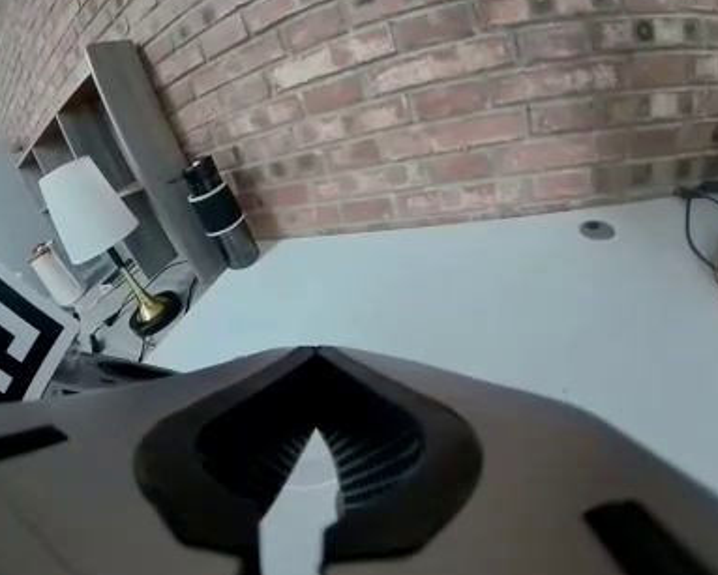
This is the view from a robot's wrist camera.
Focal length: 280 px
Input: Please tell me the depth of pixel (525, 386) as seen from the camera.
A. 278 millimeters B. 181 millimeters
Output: A. 278 millimeters
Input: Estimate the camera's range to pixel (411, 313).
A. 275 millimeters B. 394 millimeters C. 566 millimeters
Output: B. 394 millimeters
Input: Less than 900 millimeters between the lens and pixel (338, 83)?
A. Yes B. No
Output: A. Yes
